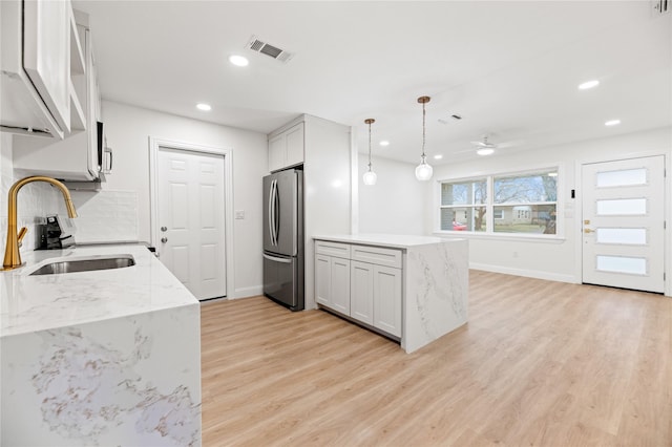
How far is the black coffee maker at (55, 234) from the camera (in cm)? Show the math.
Opposite edges: (36, 232), (75, 232)
Real span ~ 29.7 cm
Apparent span = 75 - 36 = 39 px
Focal length ~ 280 px
Distance = focal length * real span / apparent span = 280 * 29.7 / 39 = 213.2 cm
